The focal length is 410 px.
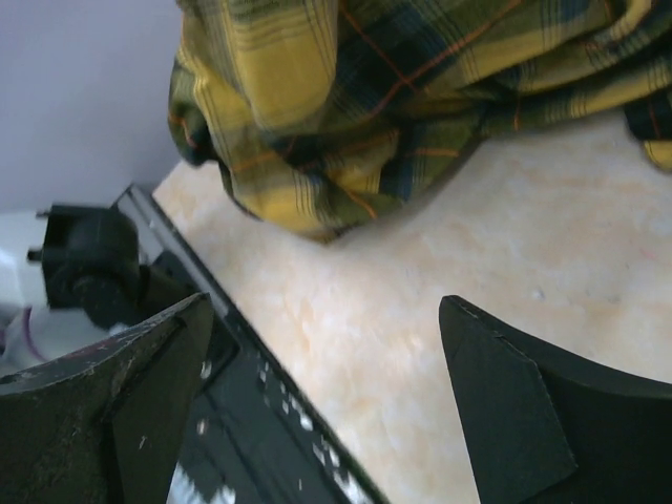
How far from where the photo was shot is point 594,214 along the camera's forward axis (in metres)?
0.287

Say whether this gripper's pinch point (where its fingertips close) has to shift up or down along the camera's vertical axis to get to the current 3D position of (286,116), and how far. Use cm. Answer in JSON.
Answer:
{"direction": "up", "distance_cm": 8.6}

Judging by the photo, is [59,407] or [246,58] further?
[246,58]

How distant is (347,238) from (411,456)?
0.197 metres

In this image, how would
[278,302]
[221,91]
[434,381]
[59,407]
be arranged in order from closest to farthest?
[59,407], [221,91], [434,381], [278,302]

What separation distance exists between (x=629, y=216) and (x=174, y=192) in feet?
1.831

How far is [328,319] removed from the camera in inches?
14.06

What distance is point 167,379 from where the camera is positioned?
0.109m

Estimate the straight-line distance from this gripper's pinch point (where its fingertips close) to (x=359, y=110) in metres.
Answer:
0.131

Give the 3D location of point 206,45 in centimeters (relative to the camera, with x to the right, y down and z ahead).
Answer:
(-7.1, -11.5, 22.4)

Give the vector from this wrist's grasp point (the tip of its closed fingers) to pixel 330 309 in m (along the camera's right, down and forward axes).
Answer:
(-0.001, 0.027, 0.212)

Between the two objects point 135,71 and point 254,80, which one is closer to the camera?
point 254,80

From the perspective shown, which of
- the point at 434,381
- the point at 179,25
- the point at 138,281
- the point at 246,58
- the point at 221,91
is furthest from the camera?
the point at 179,25

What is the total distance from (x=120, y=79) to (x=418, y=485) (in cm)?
60.2

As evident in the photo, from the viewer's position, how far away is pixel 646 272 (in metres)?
0.253

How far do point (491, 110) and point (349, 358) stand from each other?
0.225 metres

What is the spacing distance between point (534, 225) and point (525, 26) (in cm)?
14.2

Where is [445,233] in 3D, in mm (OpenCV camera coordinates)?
(91, -18, 341)

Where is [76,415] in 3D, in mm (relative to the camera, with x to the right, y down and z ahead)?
(-45, 28, 70)

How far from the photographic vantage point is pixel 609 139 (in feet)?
1.017

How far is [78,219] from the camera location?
32.8 cm

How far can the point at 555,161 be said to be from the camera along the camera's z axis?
323 mm

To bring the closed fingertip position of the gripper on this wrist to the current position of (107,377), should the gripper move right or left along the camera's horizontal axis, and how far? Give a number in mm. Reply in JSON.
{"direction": "left", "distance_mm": 42}

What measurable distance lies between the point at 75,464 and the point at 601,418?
0.284 feet

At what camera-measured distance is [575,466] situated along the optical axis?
0.225 feet

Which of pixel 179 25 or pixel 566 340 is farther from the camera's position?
pixel 179 25

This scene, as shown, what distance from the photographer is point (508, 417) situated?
9.4 centimetres
